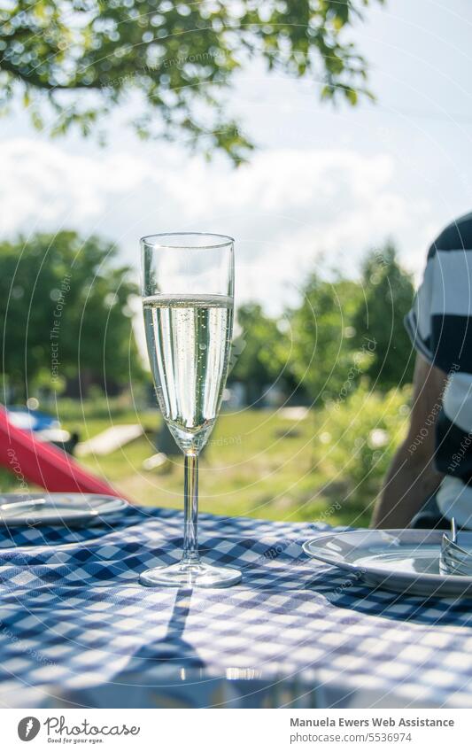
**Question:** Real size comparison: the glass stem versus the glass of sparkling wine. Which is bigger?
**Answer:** The glass of sparkling wine

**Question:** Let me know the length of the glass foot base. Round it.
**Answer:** 6 centimetres

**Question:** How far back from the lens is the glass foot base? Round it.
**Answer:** 76 centimetres

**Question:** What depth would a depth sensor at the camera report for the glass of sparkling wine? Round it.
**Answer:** 80 centimetres

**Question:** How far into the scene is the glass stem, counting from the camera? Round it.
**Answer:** 77 centimetres

